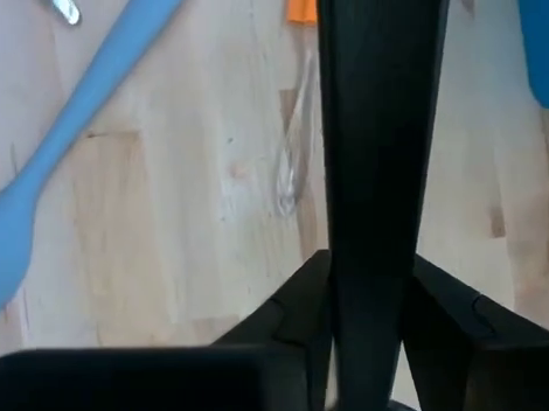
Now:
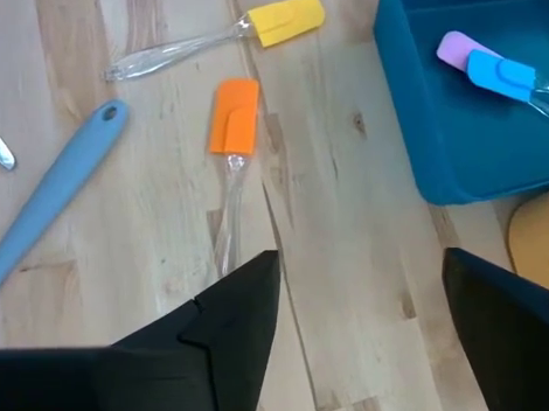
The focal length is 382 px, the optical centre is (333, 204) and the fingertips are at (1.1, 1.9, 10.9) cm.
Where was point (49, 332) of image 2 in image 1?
[115, 201]
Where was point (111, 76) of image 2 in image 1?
out of view
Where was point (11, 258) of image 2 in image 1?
[81, 116]
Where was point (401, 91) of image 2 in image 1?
out of view
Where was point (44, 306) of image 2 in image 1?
[111, 175]
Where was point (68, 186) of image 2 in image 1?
[136, 41]
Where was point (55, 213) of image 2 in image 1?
[123, 71]
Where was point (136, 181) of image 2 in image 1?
[204, 47]
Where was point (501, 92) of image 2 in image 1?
out of view
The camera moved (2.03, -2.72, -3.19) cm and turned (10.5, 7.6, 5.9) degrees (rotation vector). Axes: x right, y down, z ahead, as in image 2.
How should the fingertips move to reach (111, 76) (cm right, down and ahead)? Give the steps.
Same point in image 1: out of view, so can't triangulate
Depth ≈ 27.5 cm
Right of the camera ≈ -16.2 cm
Down from the camera ≈ -9.3 cm
Offset = (right, down, depth) − fingertips = (-16.2, -9.3, 27.5) − (1.1, 1.9, 10.9) = (-17.3, -11.2, 16.6) cm
If I closed now, would that point be between the fingertips? no
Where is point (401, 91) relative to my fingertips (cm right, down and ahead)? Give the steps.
Same point in image 1: out of view, so can't triangulate
Depth ≈ 28.3 cm
Right of the camera = (x − centre x) × depth ÷ focal length = (401 − 333) × 28.3 ÷ 382 = 5.0 cm
Down from the camera = (y − centre y) × depth ÷ focal length = (91 − 204) × 28.3 ÷ 382 = -8.4 cm
Offset = (right, down, depth) − fingertips = (5.0, -8.4, 28.3) − (1.1, 1.9, 10.9) = (3.9, -10.3, 17.4) cm
If I closed now, would that point be between the fingertips? no
